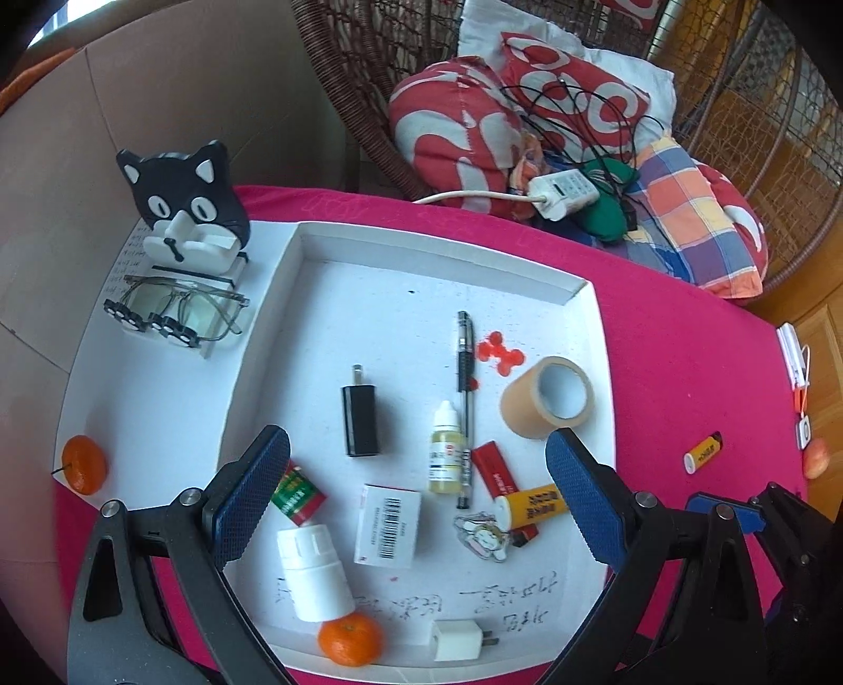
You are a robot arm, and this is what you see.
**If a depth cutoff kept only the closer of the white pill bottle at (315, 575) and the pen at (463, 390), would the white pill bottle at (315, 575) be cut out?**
No

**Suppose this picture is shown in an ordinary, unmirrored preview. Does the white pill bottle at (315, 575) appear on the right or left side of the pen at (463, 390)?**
Left

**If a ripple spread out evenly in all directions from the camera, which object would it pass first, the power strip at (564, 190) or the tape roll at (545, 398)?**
The tape roll

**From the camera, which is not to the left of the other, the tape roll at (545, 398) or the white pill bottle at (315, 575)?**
The tape roll

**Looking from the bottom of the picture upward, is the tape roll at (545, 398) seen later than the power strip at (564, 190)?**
No

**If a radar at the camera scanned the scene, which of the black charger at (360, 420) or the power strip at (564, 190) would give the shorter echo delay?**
The black charger

